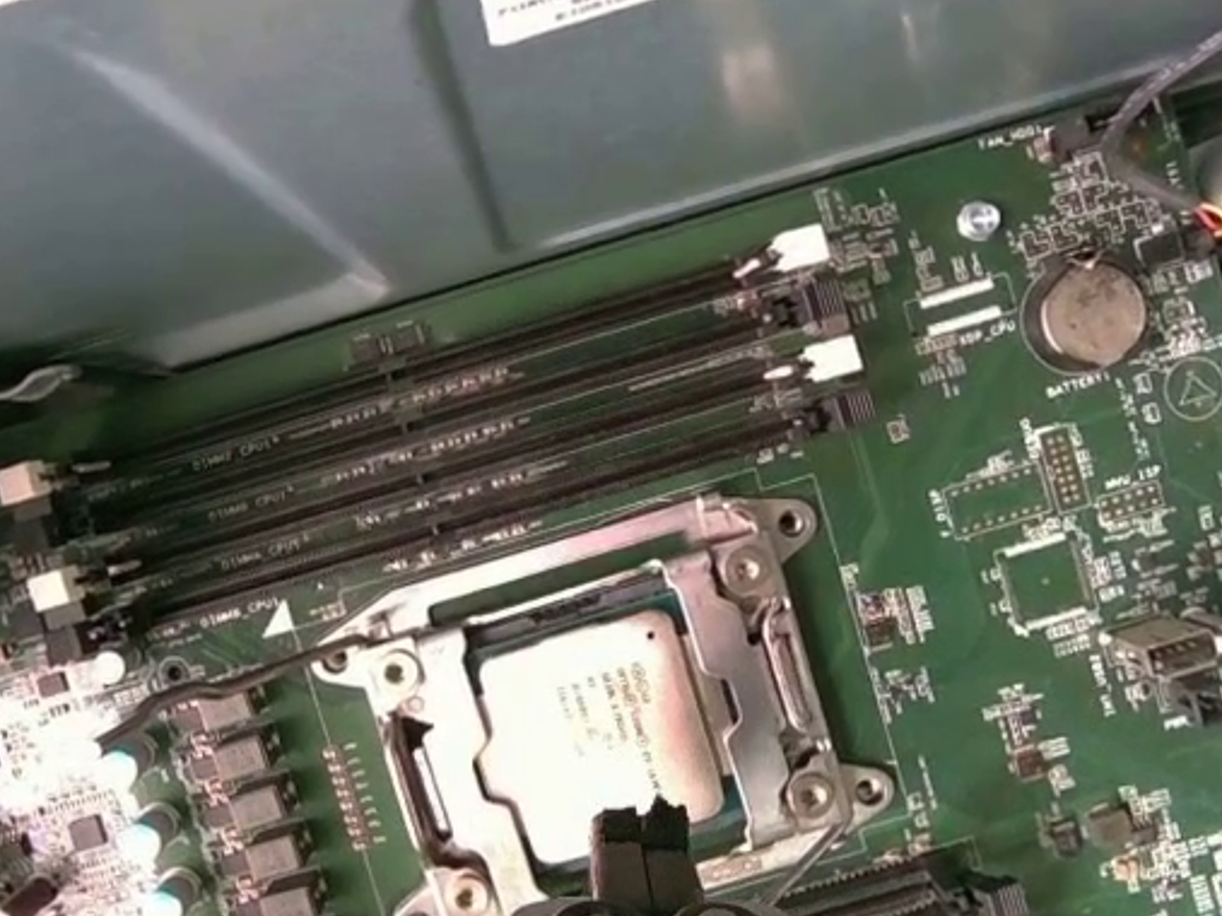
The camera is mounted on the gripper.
Q: the coin battery, width
A: about 0.023 m
Q: How far is the cpu cover at column 760, row 664 to the coin battery at column 1076, row 304?
A: about 0.091 m
